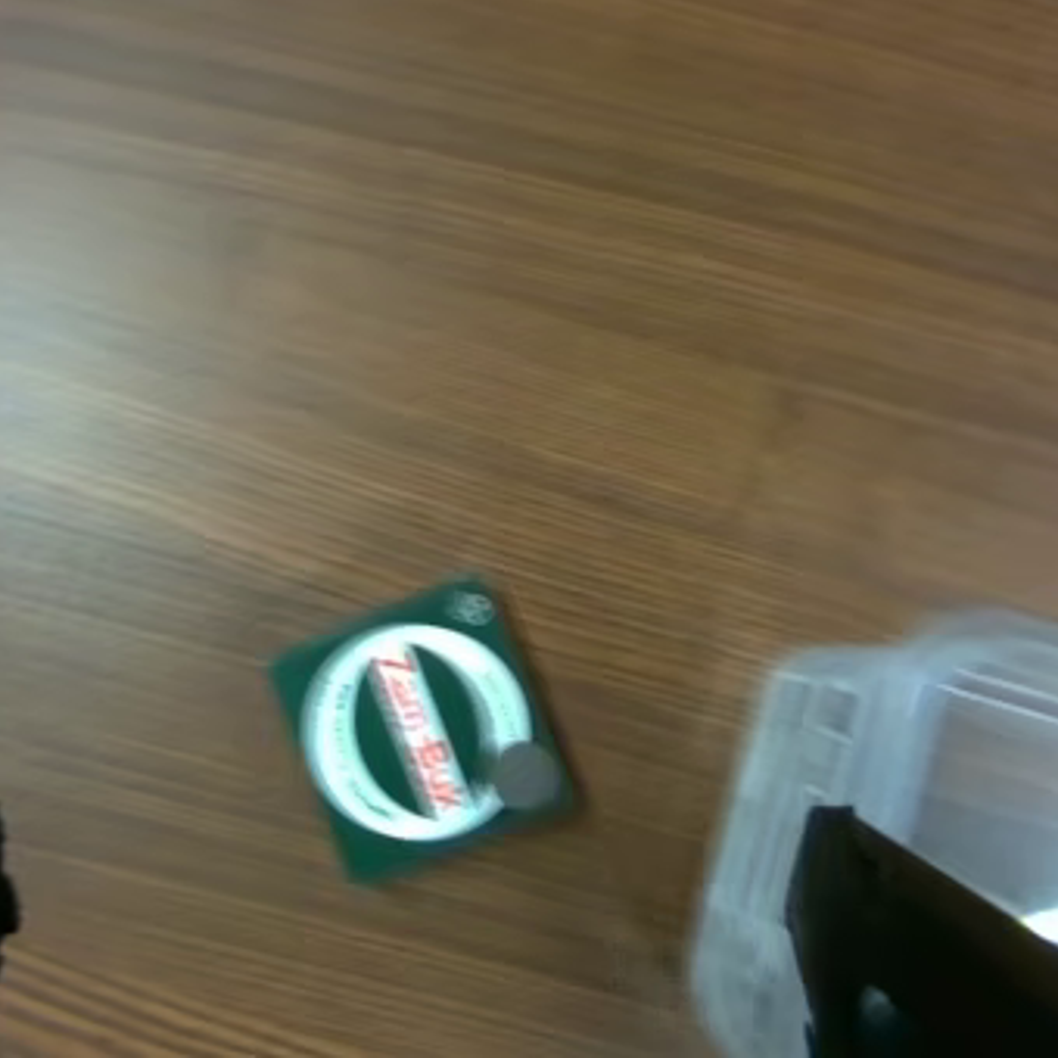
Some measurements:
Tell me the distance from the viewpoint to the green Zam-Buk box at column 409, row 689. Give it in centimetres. Roughly 26.7 cm from the viewpoint.
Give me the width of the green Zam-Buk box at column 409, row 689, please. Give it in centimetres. 6.3 cm
